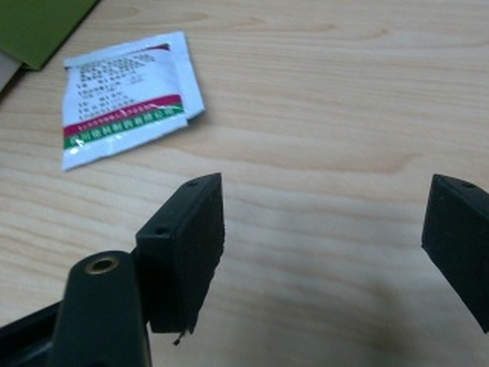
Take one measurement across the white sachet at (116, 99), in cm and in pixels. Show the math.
True span ≈ 6.8 cm
Edge pixels: (63, 115), (195, 76)
Apparent span = √((195 - 63)² + (115 - 76)²) = 138 px
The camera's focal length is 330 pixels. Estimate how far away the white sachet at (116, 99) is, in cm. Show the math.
Distance = focal length · true span / apparent span = 330 · 6.8 / 138 = 16.3 cm
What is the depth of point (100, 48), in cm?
20.3
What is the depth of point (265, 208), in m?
0.139
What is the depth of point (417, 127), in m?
0.162
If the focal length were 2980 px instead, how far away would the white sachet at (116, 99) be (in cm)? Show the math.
Distance = focal length · true span / apparent span = 2980 · 6.8 / 138 = 146.8 cm
